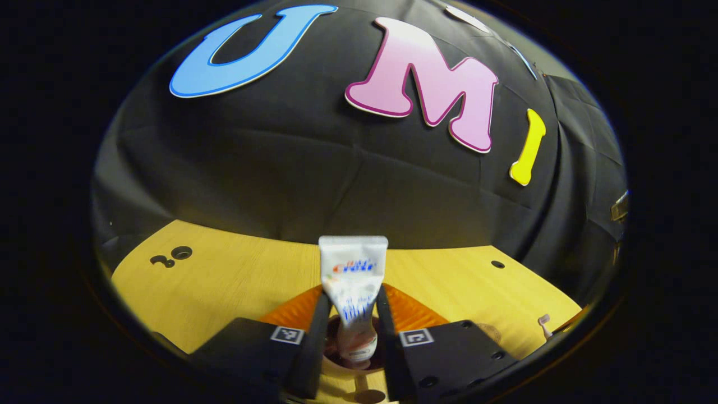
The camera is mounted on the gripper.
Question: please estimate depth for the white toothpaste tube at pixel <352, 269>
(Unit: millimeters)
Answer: The white toothpaste tube at pixel <352, 269> is at a depth of 119 millimeters.

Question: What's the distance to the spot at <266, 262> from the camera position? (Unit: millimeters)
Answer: In this image, the depth of the spot at <266, 262> is roughly 287 millimeters.

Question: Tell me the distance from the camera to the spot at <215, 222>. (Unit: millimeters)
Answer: The distance from the camera to the spot at <215, 222> comes out to 318 millimeters.

